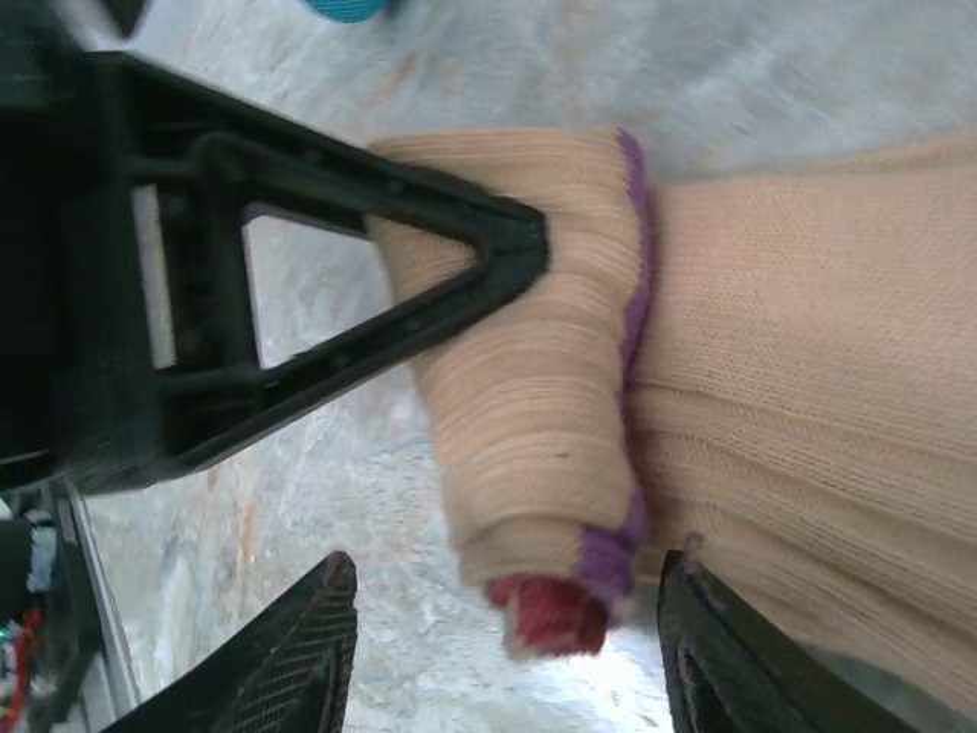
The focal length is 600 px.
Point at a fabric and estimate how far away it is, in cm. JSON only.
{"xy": [547, 519], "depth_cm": 9.1}
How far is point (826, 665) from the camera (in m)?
0.096
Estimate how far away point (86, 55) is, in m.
0.084
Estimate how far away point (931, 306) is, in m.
0.097
